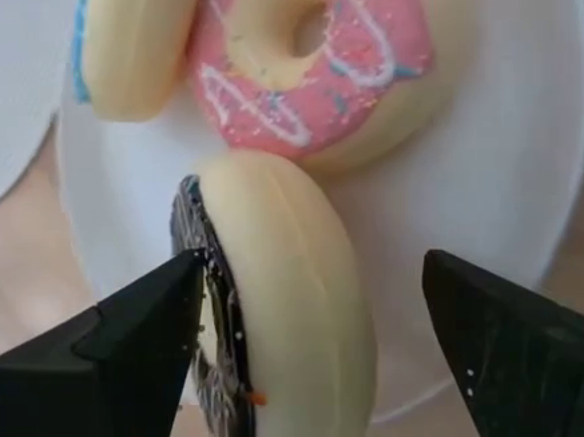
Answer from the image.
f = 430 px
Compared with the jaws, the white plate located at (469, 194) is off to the right.
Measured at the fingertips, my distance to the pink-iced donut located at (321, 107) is 41 millimeters.
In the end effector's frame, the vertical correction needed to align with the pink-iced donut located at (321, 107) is 39 millimeters up.
